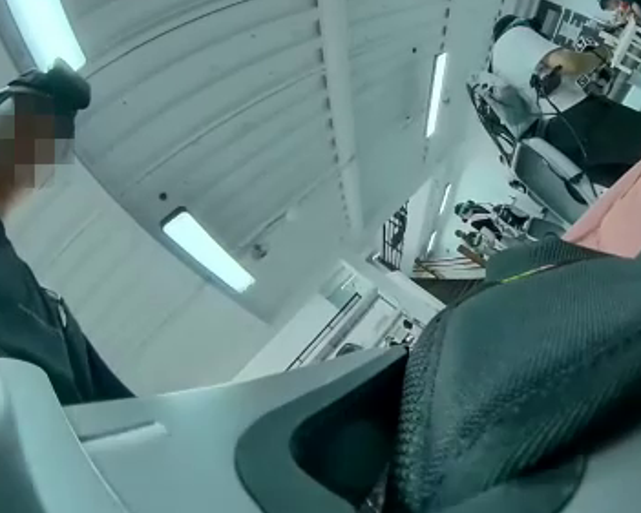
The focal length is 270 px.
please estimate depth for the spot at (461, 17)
approximately 261.8 centimeters
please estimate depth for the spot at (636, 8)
approximately 97.9 centimeters
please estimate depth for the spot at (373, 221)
approximately 449.6 centimeters
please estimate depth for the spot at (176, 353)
approximately 314.7 centimeters
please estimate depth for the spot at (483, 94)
approximately 87.0 centimeters
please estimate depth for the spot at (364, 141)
approximately 324.0 centimeters
